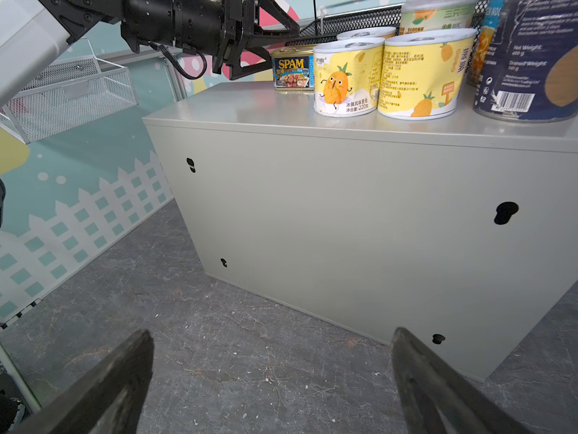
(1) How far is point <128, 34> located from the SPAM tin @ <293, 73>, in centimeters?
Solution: Around 21.9cm
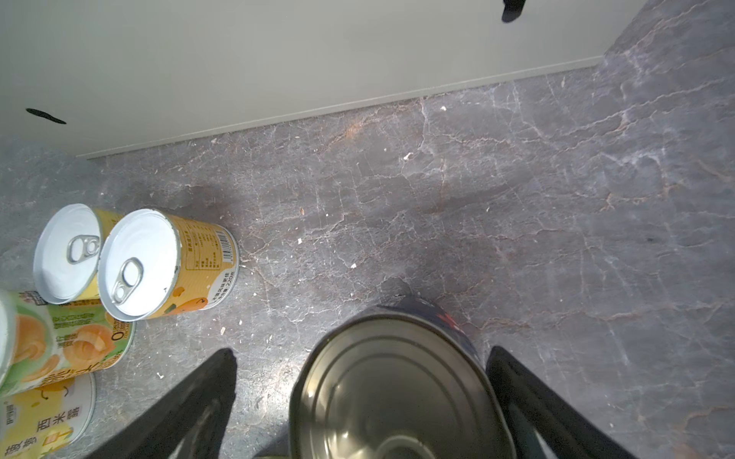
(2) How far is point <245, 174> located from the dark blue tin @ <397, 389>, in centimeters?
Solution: Around 22.8cm
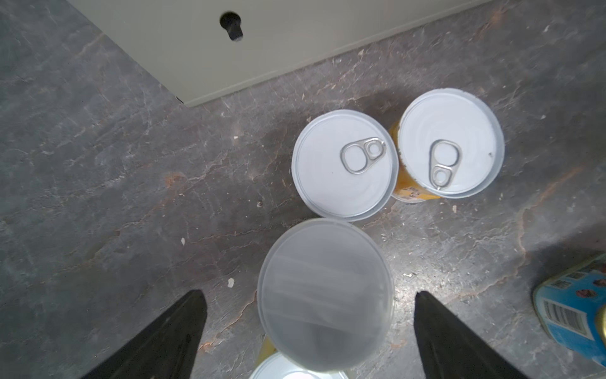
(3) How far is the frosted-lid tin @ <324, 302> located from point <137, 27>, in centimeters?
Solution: Around 19.1cm
